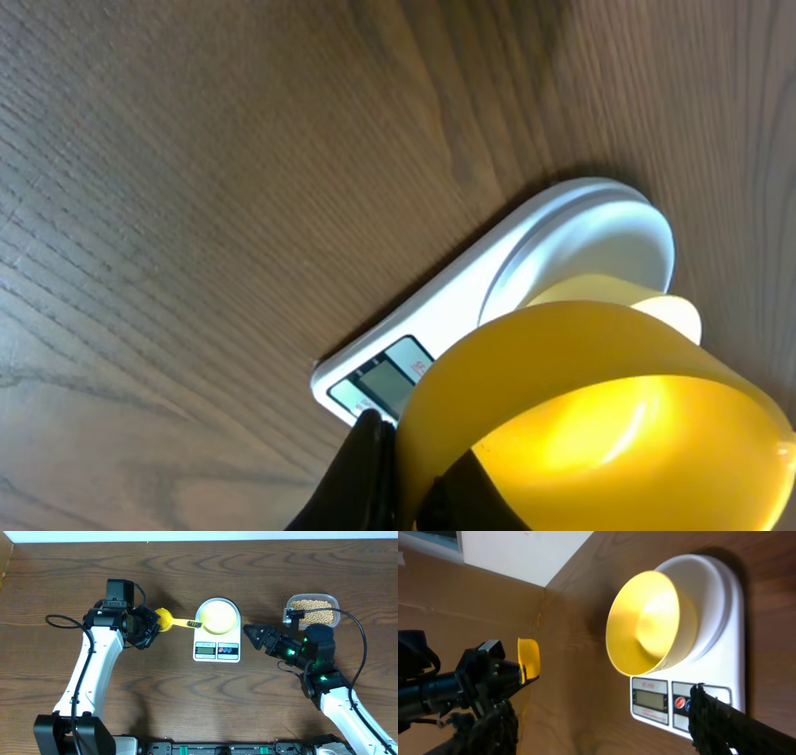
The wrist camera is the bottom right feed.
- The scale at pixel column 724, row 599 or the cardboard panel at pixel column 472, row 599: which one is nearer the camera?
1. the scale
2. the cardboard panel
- 1
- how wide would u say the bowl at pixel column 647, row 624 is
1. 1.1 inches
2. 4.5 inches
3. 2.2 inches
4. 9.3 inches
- 2
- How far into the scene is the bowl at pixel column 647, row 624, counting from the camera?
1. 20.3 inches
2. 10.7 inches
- 2
